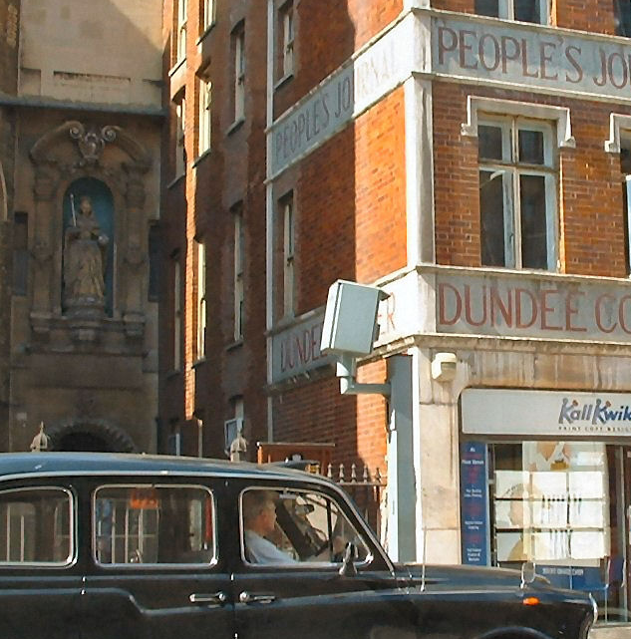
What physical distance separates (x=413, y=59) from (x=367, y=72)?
4.51 ft

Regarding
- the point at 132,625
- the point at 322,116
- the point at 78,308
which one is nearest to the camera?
the point at 132,625

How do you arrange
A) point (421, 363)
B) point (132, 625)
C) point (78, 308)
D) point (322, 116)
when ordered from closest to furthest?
point (132, 625) → point (421, 363) → point (322, 116) → point (78, 308)

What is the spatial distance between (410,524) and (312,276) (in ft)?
16.3

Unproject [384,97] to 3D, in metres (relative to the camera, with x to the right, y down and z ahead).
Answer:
(0.85, -2.74, 17.33)

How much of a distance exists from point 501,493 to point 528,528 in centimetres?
55

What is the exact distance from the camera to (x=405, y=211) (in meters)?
16.6

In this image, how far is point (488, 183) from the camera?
671 inches

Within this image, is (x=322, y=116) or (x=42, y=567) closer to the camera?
(x=42, y=567)

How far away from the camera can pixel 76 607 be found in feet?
25.4

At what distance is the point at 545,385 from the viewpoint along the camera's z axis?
1654 cm

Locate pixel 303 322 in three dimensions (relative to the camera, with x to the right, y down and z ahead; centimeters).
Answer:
(-17, 4, 1969)

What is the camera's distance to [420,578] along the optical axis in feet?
27.9

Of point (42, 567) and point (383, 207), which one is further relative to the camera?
point (383, 207)

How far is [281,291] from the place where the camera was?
20839mm

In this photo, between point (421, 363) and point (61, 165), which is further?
point (61, 165)

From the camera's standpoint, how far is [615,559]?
55.7 ft

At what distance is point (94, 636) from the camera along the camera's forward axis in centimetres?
773

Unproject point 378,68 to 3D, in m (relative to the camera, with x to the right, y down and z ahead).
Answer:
(0.79, -3.14, 17.57)

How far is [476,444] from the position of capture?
16.4 metres

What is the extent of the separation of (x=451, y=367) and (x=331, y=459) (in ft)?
9.86

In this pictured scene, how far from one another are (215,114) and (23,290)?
5.50 meters

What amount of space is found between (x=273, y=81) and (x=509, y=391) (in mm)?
7347
